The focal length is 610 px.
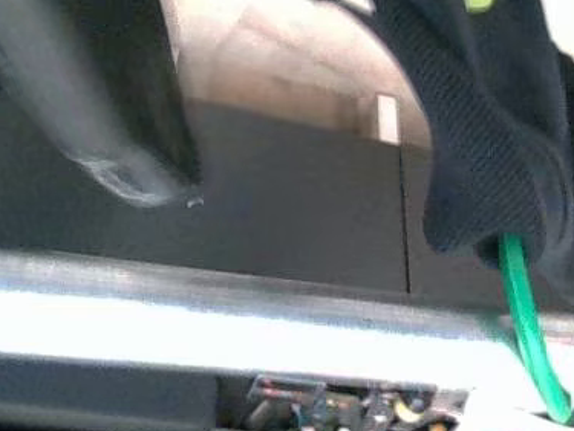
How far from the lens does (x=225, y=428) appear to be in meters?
0.883

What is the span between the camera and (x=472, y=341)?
111mm

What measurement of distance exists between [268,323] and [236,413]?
2.622 ft

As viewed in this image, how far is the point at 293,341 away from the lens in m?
0.111

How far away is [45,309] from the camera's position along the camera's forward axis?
10.4 cm

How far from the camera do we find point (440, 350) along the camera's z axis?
11.1cm

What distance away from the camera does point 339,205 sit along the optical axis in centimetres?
83.9

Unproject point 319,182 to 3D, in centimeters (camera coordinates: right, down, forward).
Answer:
(4.6, -4.5, 85.0)

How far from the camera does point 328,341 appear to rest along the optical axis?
0.111 metres

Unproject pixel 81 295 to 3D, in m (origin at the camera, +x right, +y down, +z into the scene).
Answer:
(-0.034, 0.013, 0.104)

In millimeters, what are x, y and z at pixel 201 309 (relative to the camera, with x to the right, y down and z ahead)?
(-15, 16, 107)

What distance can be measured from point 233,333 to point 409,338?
32mm

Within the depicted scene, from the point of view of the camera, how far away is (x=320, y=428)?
0.898 m

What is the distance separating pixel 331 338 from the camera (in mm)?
111
